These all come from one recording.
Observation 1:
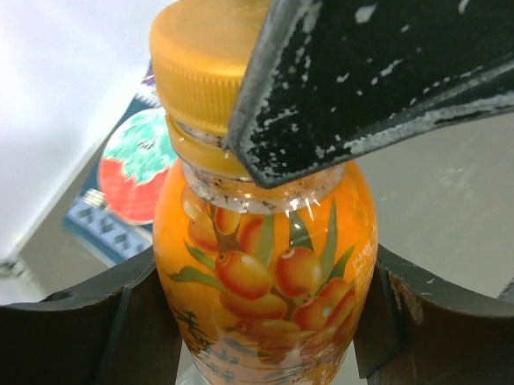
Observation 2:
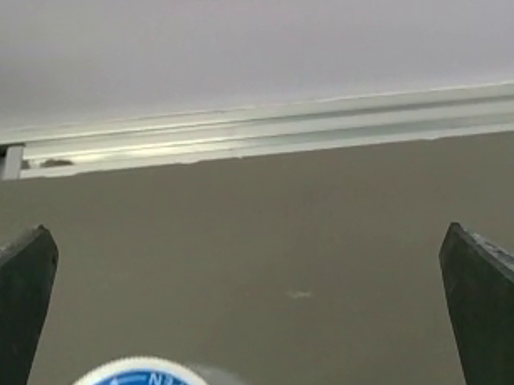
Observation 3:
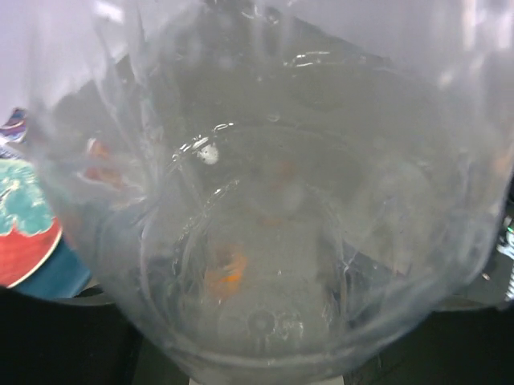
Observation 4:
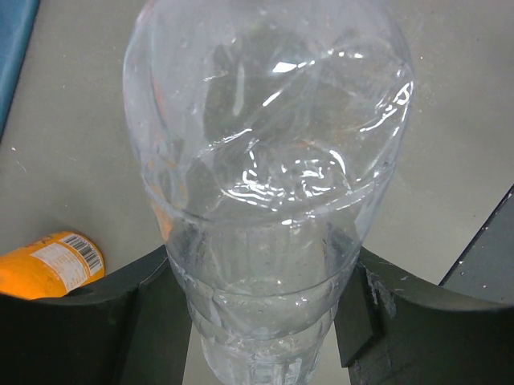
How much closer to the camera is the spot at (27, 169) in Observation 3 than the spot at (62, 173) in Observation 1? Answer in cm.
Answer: 25.1 centimetres
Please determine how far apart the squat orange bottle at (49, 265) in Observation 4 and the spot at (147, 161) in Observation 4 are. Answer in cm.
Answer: 9.9 centimetres
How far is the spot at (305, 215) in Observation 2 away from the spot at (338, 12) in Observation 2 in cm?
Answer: 13.1 centimetres
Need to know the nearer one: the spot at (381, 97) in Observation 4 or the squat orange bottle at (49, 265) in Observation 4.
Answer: The squat orange bottle at (49, 265) in Observation 4
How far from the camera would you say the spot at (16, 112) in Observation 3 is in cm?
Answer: 55.3 centimetres
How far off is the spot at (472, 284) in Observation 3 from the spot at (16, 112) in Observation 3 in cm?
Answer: 80.8 centimetres
